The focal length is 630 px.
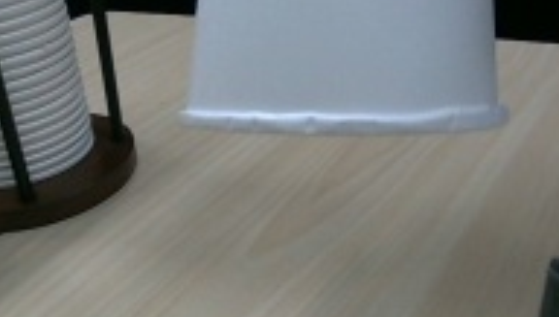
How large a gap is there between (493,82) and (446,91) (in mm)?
16

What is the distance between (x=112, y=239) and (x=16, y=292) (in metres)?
0.05

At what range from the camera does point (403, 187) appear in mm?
290

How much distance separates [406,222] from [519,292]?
0.05 metres

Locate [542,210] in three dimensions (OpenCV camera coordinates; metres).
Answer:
(0.103, 0.022, 0.271)

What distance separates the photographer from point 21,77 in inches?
10.16

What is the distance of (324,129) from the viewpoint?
132mm

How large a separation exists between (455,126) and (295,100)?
0.03 m

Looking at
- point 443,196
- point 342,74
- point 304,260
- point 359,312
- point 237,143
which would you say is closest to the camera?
point 342,74

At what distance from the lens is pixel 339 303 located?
0.22 metres

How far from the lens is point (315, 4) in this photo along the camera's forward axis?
0.438ft

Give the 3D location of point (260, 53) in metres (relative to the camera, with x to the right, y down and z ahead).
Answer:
(-0.005, -0.022, 0.137)

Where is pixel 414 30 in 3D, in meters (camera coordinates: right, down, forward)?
(0.026, -0.025, 0.135)

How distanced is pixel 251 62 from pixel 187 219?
0.15 metres

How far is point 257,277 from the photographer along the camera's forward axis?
23.5 centimetres

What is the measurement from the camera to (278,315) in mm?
217

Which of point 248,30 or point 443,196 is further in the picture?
point 443,196

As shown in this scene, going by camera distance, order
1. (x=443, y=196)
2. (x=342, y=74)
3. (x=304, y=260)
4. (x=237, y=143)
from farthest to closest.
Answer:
(x=237, y=143) > (x=443, y=196) > (x=304, y=260) > (x=342, y=74)

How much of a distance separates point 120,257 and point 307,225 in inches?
3.06

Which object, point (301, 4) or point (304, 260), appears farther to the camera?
point (304, 260)

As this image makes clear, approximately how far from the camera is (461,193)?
0.28m

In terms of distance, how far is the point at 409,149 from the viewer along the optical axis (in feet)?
1.05

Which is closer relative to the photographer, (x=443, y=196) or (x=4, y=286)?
(x=4, y=286)
